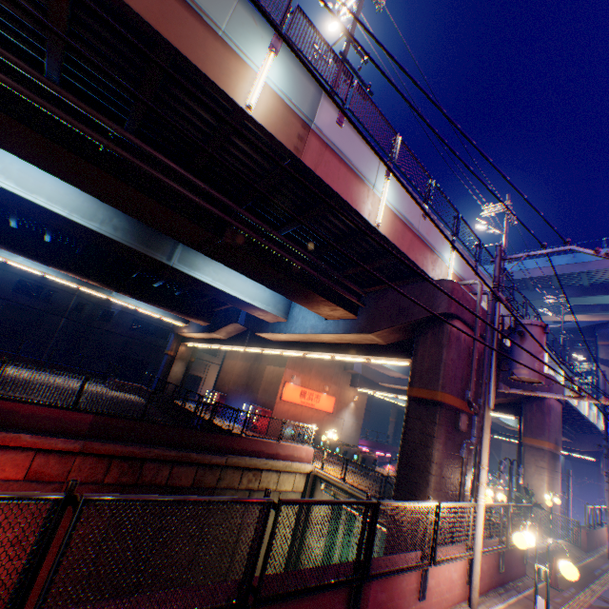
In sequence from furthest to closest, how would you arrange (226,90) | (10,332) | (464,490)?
(10,332), (464,490), (226,90)

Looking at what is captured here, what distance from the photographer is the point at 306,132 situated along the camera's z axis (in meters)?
8.16

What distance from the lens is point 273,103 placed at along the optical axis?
7.50m

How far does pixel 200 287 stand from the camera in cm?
1650

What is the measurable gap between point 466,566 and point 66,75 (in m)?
15.6

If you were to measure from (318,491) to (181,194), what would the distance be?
16.9 metres

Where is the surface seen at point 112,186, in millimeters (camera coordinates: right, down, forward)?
(-5495, -3368, 8727)

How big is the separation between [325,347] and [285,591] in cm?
1319

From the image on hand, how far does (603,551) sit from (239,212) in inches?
1058

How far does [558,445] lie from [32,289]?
2057 inches

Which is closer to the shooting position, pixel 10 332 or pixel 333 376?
pixel 333 376

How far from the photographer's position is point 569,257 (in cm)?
3506

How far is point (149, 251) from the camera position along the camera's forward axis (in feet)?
44.9

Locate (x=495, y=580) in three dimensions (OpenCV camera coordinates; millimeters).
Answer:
(5463, 7915, 8719)

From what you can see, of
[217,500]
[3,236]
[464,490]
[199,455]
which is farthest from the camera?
[3,236]

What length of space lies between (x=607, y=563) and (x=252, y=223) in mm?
23182

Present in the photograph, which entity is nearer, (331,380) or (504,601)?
(504,601)

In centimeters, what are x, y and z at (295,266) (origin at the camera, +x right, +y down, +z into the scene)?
(-36, -149, 1205)

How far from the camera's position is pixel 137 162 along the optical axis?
8.25 meters

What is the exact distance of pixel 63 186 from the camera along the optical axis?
11828 millimetres

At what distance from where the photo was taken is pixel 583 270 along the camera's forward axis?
33.4 meters

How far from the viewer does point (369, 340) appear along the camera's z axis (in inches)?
562

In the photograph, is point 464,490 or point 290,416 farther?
point 290,416
